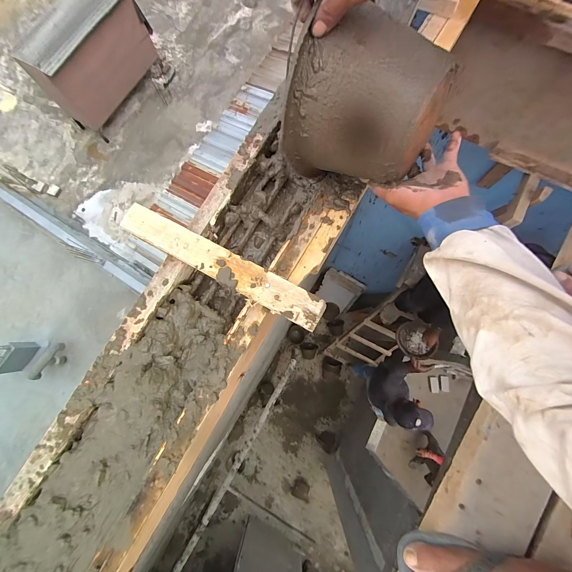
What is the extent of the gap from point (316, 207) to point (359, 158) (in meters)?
0.148

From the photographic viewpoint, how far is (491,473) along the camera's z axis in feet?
1.365

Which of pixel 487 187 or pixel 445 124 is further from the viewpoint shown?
pixel 487 187

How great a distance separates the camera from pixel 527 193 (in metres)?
0.976

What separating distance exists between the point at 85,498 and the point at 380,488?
2.212m

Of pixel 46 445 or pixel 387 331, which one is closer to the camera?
pixel 46 445

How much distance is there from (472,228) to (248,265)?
32.1 centimetres

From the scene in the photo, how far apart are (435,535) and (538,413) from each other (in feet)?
1.021

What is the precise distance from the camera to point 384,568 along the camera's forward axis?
5.209 feet

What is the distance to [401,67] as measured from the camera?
12.64 inches

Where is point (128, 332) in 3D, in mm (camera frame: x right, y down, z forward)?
(-285, 84, 504)

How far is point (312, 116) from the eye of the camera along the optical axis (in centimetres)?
36.9

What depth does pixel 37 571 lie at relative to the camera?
0.417 metres

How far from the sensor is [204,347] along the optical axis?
0.522 m

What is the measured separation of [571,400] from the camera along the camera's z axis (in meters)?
0.208

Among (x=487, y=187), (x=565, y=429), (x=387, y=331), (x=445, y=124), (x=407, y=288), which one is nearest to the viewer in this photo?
(x=565, y=429)

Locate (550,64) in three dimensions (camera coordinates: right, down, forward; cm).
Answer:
(68.4, -57.3, 72.1)

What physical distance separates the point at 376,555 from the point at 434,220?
2.191 metres

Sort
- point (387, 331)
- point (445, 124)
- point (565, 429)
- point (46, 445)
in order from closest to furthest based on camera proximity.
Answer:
point (565, 429)
point (46, 445)
point (445, 124)
point (387, 331)

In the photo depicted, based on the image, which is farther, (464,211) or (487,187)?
(487,187)

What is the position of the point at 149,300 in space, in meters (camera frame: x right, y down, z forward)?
(-0.251, 0.027, 0.513)

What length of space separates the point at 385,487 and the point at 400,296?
1.371 meters

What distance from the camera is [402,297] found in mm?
2049
